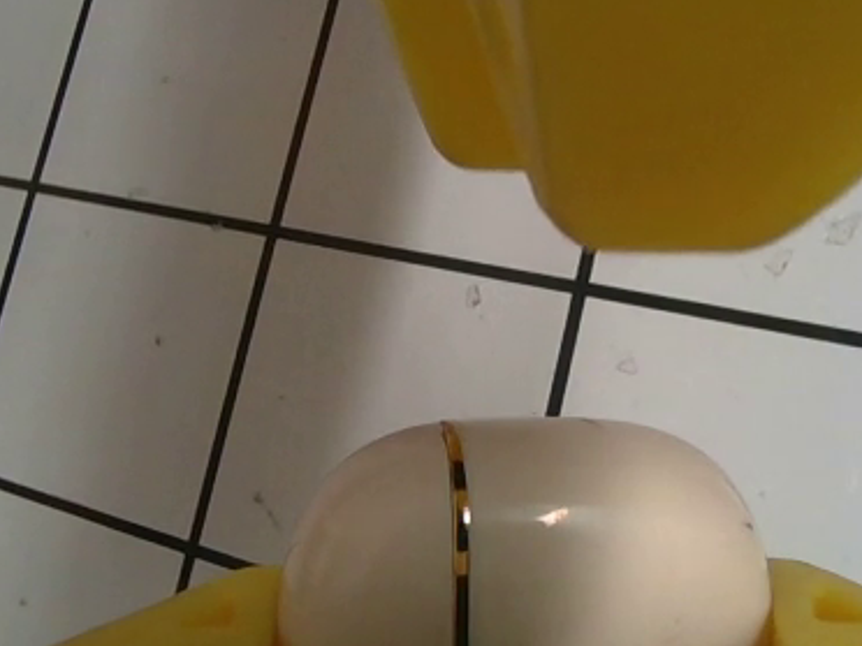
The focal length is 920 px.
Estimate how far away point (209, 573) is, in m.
0.272
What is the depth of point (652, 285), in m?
0.246
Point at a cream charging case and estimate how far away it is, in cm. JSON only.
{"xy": [520, 607], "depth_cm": 7.1}
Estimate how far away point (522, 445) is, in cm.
7.8
